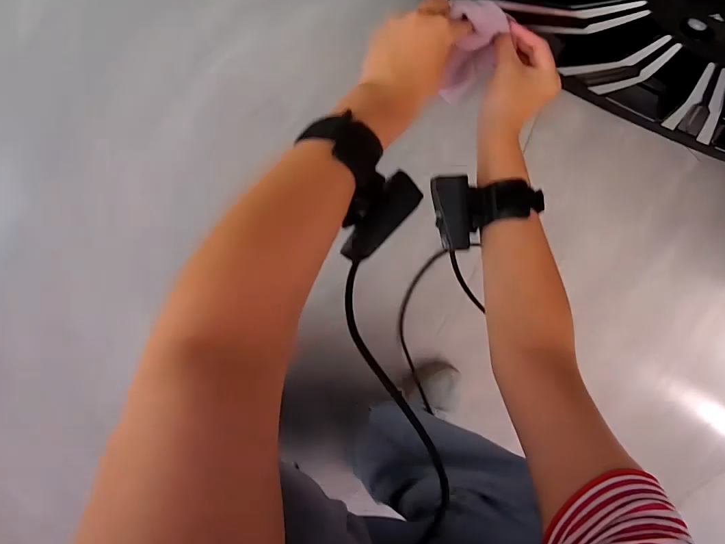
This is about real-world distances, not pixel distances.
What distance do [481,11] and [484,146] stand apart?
12.8cm

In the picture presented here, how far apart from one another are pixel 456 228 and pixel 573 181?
1.028 feet

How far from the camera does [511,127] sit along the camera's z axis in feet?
1.138

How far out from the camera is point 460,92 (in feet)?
1.414

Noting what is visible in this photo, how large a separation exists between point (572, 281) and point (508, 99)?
436mm

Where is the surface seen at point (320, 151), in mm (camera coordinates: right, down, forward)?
(-27, -72, 246)

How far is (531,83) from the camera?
0.335 metres

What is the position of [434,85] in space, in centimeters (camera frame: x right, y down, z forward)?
(5.3, -14.5, 30.0)

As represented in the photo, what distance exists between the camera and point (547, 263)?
0.345 meters

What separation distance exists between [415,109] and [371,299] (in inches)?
11.63

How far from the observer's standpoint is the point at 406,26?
0.281 metres

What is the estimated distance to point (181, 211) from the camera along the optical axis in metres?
0.406

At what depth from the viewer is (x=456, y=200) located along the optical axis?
364mm

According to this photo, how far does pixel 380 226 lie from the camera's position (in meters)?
0.288

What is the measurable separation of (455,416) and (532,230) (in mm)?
364

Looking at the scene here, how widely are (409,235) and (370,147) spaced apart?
271 millimetres

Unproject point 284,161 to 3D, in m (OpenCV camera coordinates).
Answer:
(-0.047, -0.062, 0.237)

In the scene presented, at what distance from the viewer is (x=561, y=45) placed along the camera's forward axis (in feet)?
1.250
